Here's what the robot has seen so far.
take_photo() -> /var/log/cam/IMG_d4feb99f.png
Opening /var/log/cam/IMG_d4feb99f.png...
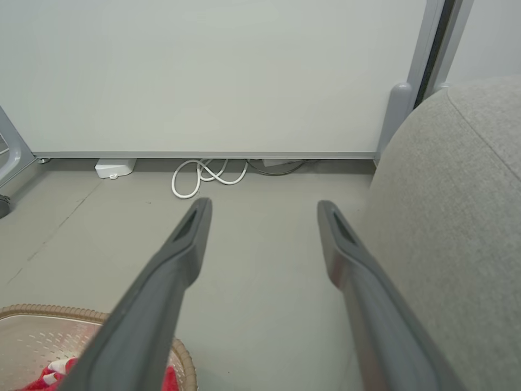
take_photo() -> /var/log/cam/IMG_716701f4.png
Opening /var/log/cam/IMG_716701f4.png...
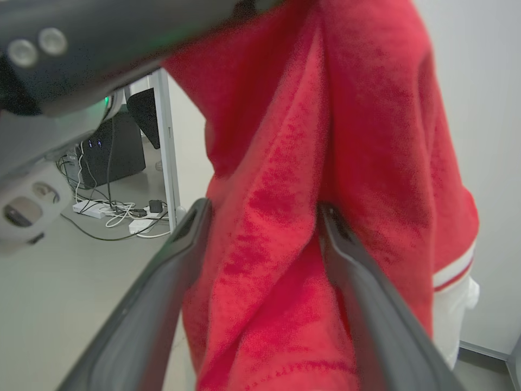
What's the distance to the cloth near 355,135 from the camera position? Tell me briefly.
Depth: 0.085 meters.
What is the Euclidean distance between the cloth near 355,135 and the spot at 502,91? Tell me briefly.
I'd say 0.543 meters.
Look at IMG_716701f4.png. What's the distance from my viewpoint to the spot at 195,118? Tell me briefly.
It's about 0.772 meters away.
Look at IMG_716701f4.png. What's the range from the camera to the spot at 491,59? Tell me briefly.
I'd say 0.425 meters.
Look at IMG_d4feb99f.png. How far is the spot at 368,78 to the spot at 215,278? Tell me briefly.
Straight line: 0.484 meters.
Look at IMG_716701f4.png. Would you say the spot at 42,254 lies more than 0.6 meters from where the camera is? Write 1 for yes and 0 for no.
1
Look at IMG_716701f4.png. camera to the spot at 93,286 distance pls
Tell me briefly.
Maybe 0.907 meters.
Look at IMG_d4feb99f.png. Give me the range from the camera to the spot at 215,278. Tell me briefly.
It's roughly 0.495 meters from the lens.
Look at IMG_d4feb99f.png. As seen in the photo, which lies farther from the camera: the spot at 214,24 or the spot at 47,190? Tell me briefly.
The spot at 47,190, I'd say.
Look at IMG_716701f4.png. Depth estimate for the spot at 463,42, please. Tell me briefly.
0.436 meters.
